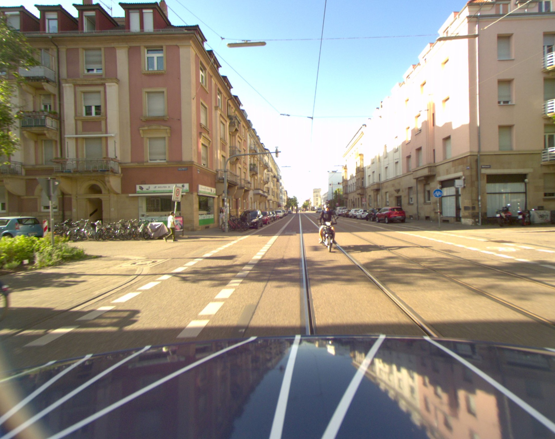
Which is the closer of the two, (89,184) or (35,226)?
(35,226)

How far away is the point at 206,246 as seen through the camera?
1225 centimetres

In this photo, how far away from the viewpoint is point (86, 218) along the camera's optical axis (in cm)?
1930

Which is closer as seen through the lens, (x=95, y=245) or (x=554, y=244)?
(x=554, y=244)

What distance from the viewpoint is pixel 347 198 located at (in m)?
63.1

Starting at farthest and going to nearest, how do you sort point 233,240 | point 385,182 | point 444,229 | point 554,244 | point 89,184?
point 385,182 > point 89,184 > point 444,229 > point 233,240 > point 554,244

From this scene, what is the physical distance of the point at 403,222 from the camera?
904 inches

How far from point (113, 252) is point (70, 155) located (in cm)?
1145

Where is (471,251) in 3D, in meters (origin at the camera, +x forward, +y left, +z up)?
(8.26, -6.84, -1.13)

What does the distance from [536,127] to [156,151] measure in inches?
1073

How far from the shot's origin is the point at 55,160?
18.1m

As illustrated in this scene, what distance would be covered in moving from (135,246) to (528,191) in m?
25.6

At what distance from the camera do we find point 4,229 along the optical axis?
1591cm

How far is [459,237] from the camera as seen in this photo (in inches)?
466

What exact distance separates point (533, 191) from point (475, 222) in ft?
15.3

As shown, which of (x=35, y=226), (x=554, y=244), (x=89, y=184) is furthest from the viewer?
(x=89, y=184)

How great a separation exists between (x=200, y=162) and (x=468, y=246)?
17.9m

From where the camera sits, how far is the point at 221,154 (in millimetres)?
24149

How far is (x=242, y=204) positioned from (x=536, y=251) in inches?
1125

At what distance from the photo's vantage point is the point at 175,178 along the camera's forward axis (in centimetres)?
1860

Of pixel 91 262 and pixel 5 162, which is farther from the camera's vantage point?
pixel 91 262

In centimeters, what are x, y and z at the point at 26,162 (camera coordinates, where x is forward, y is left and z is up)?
(1959, 1797, 412)

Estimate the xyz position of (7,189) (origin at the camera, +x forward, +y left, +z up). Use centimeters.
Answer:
(1963, 1920, 218)
